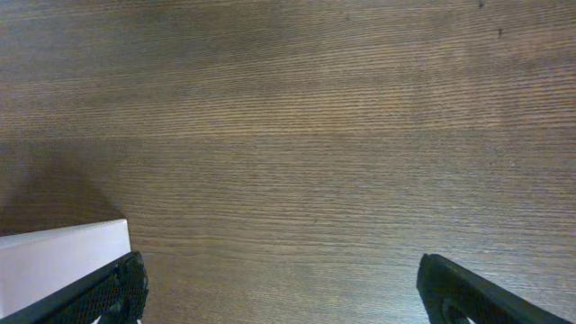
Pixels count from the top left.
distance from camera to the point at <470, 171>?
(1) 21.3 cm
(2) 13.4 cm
(1) 21.3 cm

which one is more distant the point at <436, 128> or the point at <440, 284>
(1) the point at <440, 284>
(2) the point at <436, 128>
(2) the point at <436, 128>

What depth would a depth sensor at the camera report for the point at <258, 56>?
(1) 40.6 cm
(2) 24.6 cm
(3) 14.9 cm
(2) 24.6 cm

